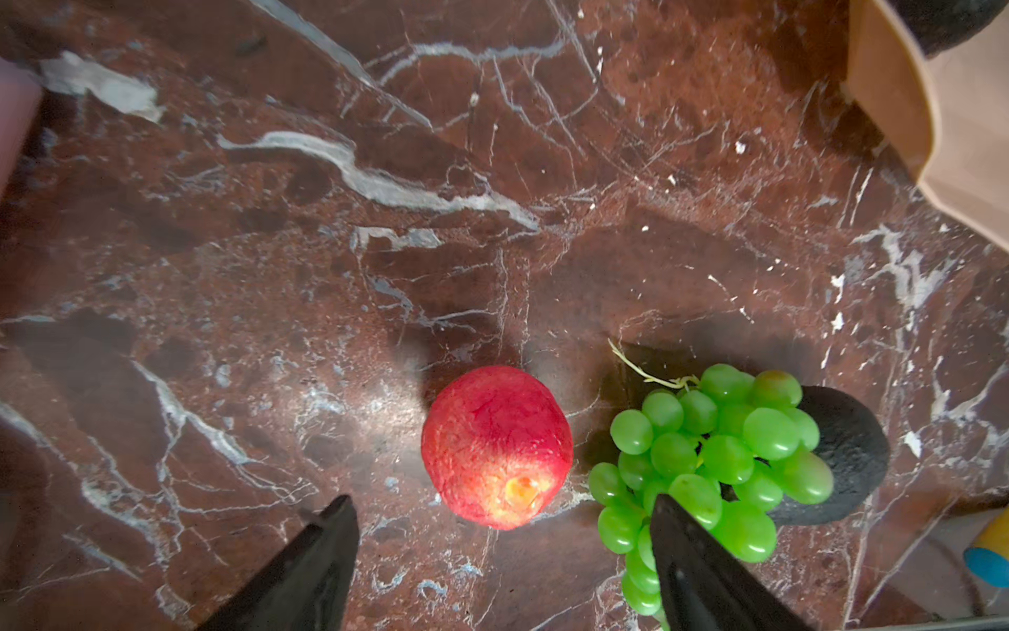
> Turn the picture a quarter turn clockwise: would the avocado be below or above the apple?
Below.
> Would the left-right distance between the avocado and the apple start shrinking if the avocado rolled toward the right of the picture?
No.
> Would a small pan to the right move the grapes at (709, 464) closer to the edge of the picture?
No.
